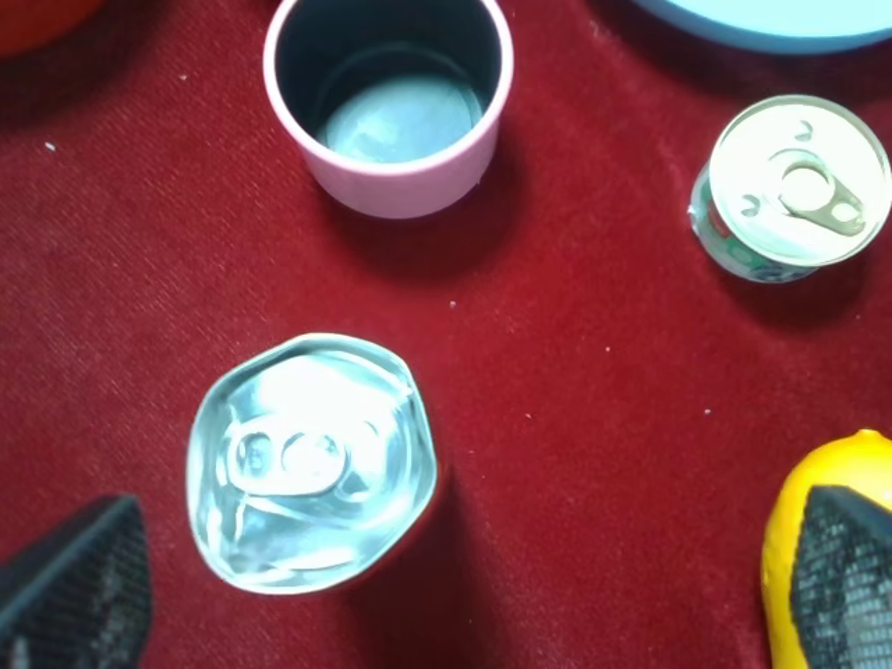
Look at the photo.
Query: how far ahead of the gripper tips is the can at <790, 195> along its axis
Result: ~20.6cm.
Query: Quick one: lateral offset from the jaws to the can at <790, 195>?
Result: 12.3cm right.
